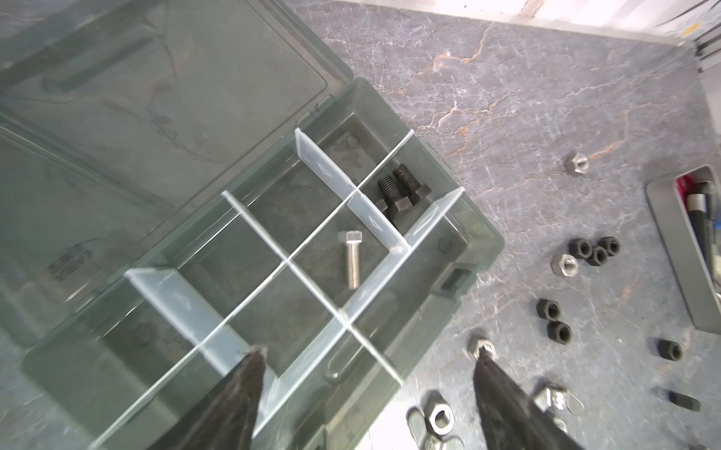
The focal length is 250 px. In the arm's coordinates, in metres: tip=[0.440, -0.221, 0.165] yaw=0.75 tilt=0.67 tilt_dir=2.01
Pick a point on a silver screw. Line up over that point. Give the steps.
Silver screw: pixel (351, 238)
Spot straight below the gripper: (335, 320)
Gap right in the picture ≈ 0.018 m
Gap up in the picture ≈ 0.059 m
Picture right, in the arm's axes = (cos(yaw), sin(yaw)) = (cos(0.75), sin(0.75)) = (0.732, 0.682)
Picture up, in the arm's axes = (-sin(yaw), cos(yaw)) = (-0.682, 0.732)
Move = gap right · picture right + gap up · picture up = 0.018 · (0.732, 0.682) + 0.059 · (-0.682, 0.732) = (-0.027, 0.055) m
Goal = tip + move = (0.440, -0.221) + (-0.027, 0.055) = (0.413, -0.166) m
Distance to move = √((-0.027)² + 0.055²) = 0.061 m
Lined up already (within 0.02 m)? 0.061 ≥ 0.02, so no
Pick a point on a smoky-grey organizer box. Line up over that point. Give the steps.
Smoky-grey organizer box: pixel (221, 143)
Spot straight below the gripper: (335, 320)
Gap right in the picture ≈ -0.101 m
Gap up in the picture ≈ 0.141 m
Picture right, in the arm's axes = (cos(yaw), sin(yaw)) = (cos(0.75), sin(0.75)) = (0.732, 0.682)
Picture up, in the arm's axes = (-sin(yaw), cos(yaw)) = (-0.682, 0.732)
Move = gap right · picture right + gap up · picture up = -0.101 · (0.732, 0.682) + 0.141 · (-0.682, 0.732) = (-0.170, 0.034) m
Goal = tip + move = (0.440, -0.221) + (-0.170, 0.034) = (0.270, -0.187) m
Distance to move = √((-0.170)² + 0.034²) = 0.173 m
Lined up already (within 0.02 m)? 0.173 ≥ 0.02, so no
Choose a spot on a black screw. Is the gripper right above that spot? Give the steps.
Black screw: pixel (419, 191)
Spot straight below the gripper: (335, 320)
Gap right in the picture ≈ 0.083 m
Gap up in the picture ≈ 0.103 m
Picture right, in the arm's axes = (cos(yaw), sin(yaw)) = (cos(0.75), sin(0.75)) = (0.732, 0.682)
Picture up, in the arm's axes = (-sin(yaw), cos(yaw)) = (-0.682, 0.732)
Move = gap right · picture right + gap up · picture up = 0.083 · (0.732, 0.682) + 0.103 · (-0.682, 0.732) = (-0.009, 0.132) m
Goal = tip + move = (0.440, -0.221) + (-0.009, 0.132) = (0.431, -0.089) m
Distance to move = √((-0.009)² + 0.132²) = 0.132 m
Lined up (within 0.02 m)? 0.132 ≥ 0.02, so no
